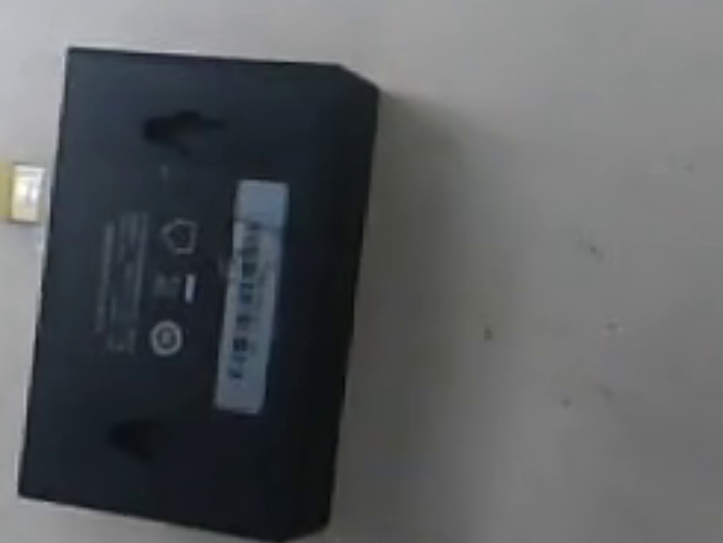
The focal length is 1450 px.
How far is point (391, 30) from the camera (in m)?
0.271
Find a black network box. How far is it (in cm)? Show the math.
Position in the image: (208, 202)
Edge pixels: (171, 519), (225, 59)
Size in the image = sqrt((225 - 171)^2 + (519 - 59)^2) = 463 px
Physical size: about 8.1 cm
Distance from the camera = focal length * physical size / size in the image = 1450 * 8.1 / 463 = 25.4 cm
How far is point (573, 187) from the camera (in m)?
0.259
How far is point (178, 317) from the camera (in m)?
0.255
